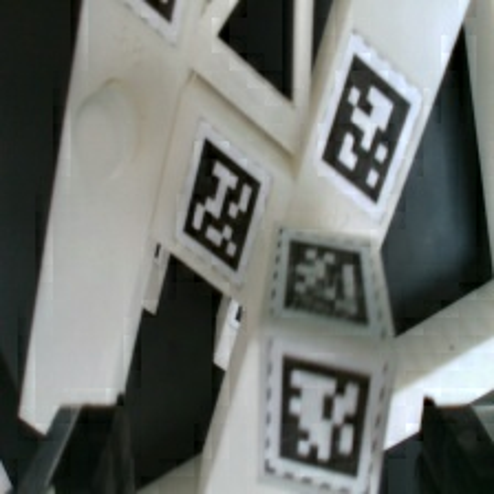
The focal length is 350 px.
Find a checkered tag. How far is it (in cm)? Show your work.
Position in the image: (327, 411)
Edges: (265, 413), (384, 418)
Span in pixels = sqrt((384 - 265)^2 + (418 - 413)^2) = 119 px
Actual span: about 2.9 cm
Depth = focal length * actual span / span in pixels = 350 * 2.9 / 119 = 8.5 cm
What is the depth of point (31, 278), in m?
0.232
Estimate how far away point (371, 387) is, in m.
0.082
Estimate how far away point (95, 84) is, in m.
0.110
